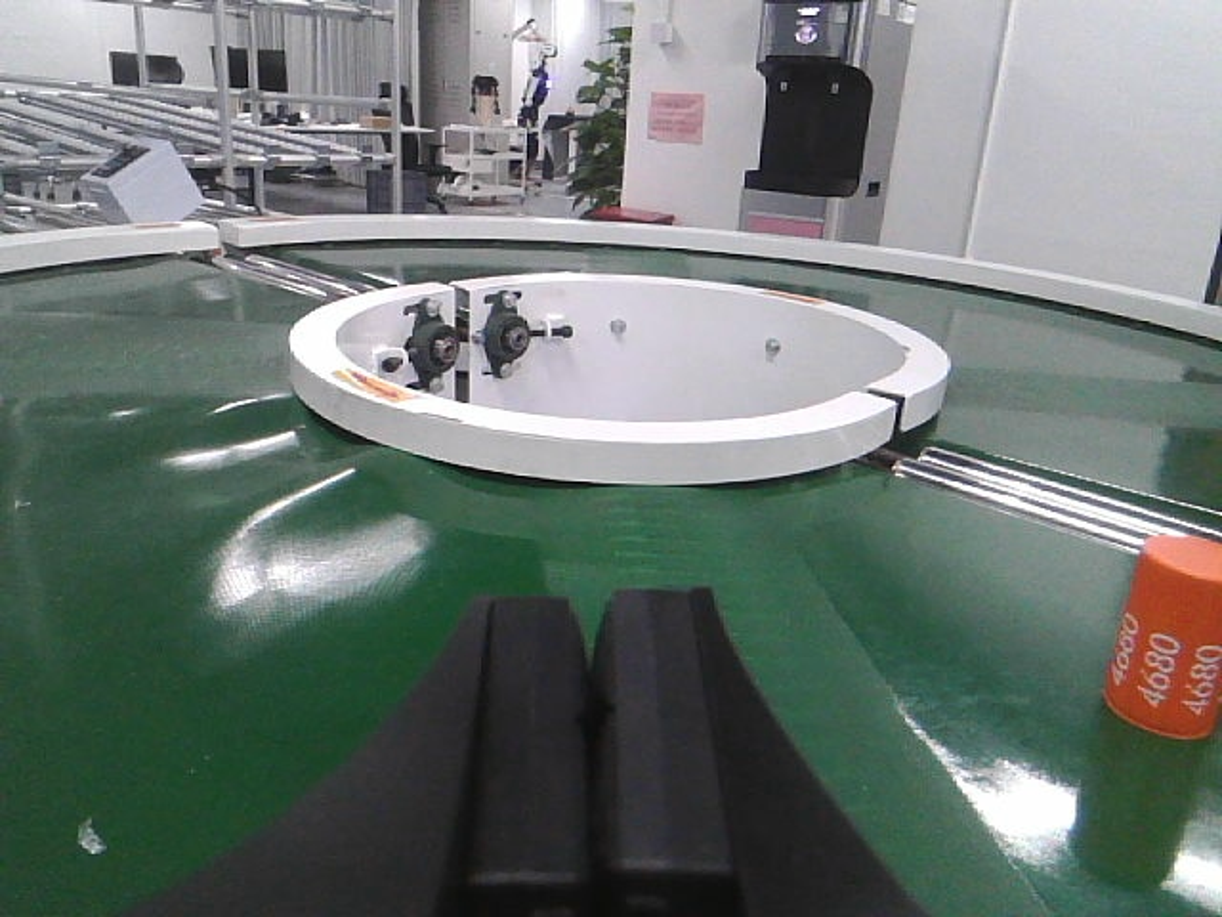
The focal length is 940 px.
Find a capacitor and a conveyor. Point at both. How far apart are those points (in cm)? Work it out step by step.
Capacitor: at (1165, 639), depth ~ 39.2 cm
Conveyor: at (230, 631), depth ~ 43.1 cm
Offset across the image ~ 40.2 cm
Depth offset = 43.1 - 39.2 = 3.9 cm
Distance = sqrt(offset across the image**2 + depth offset**2) = sqrt(40.2**2 + 3.9**2) = 40.4 cm
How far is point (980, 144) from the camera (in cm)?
325.8
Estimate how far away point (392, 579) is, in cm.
48.6
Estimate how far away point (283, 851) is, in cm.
7.5
